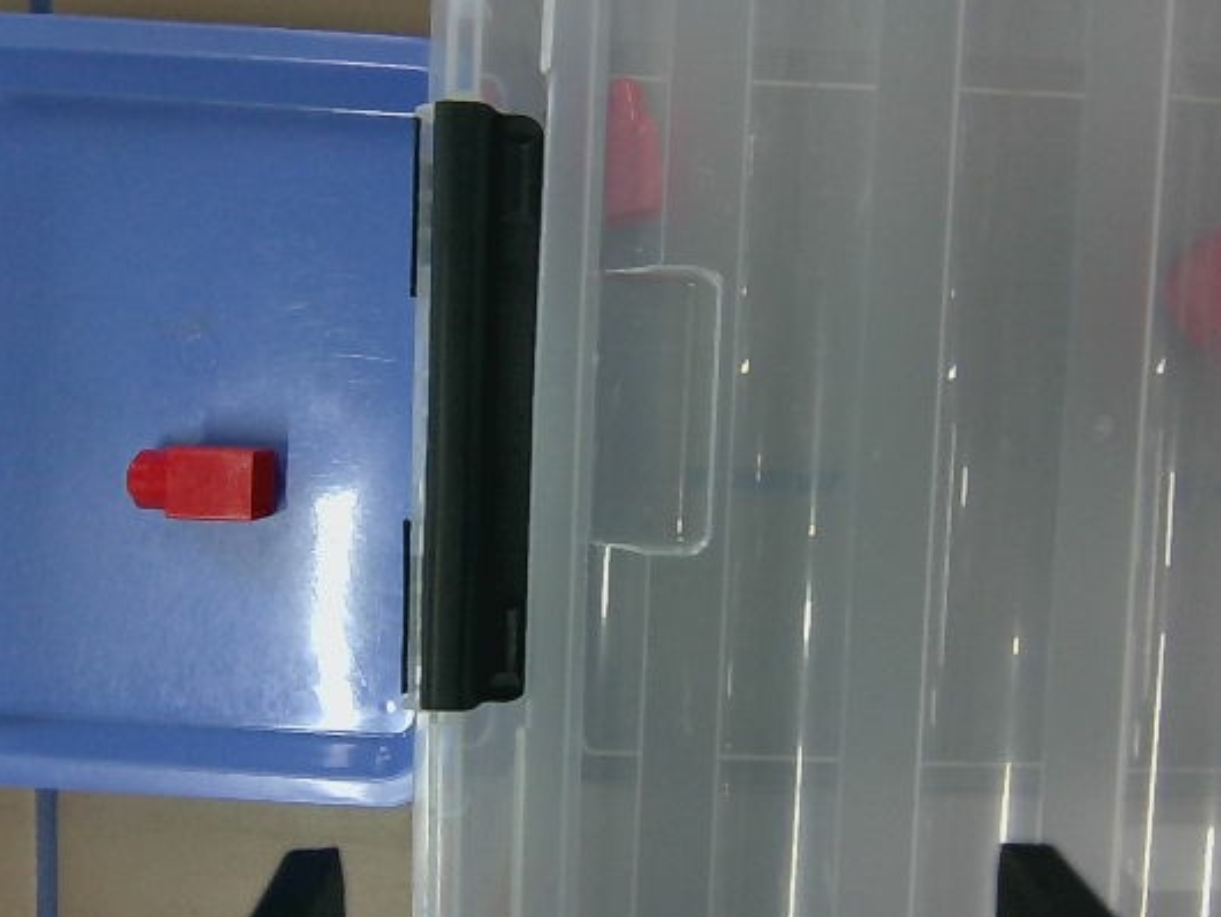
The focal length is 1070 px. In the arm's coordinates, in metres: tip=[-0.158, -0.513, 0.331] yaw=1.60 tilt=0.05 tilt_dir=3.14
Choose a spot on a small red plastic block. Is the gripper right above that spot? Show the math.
Small red plastic block: at (196, 482)
Spot straight below the gripper: (620, 563)
Offset right in the image ≈ -0.183 m
Offset up in the image ≈ 0.040 m
Image right, in the arm's axes = (cos(yaw), sin(yaw)) = (cos(1.60), sin(1.60)) = (-0.029, 1.000)
Image up, in the arm's axes = (-sin(yaw), cos(yaw)) = (-1.000, -0.029)
Move = offset right × image right + offset up × image up = -0.183 × (-0.029, 1.000) + 0.040 × (-1.000, -0.029) = (-0.035, -0.184) m
Goal = tip + move = (-0.158, -0.513) + (-0.035, -0.184) = (-0.193, -0.697) m
Length of the move = √((-0.035)² + (-0.184)²) = 0.187 m
Lined up (within 0.02 m)? 0.187 ≥ 0.02, so no
